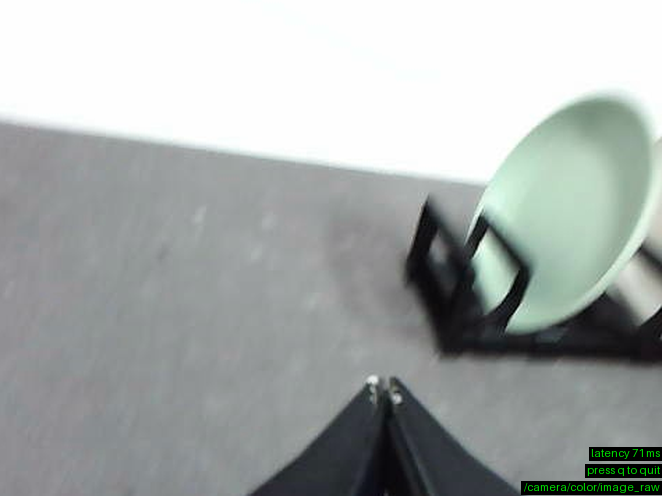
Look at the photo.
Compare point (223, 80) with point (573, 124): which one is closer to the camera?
point (573, 124)
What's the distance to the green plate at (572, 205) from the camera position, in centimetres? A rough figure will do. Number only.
52
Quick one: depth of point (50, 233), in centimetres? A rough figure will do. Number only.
54
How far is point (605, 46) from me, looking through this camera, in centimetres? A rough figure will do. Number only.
83
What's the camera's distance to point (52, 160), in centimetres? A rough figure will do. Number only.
68
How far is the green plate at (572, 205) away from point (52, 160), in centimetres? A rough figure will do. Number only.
51
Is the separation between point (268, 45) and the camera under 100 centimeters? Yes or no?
Yes
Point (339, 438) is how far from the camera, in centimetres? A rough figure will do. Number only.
10
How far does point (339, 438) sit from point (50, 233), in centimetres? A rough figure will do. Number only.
50
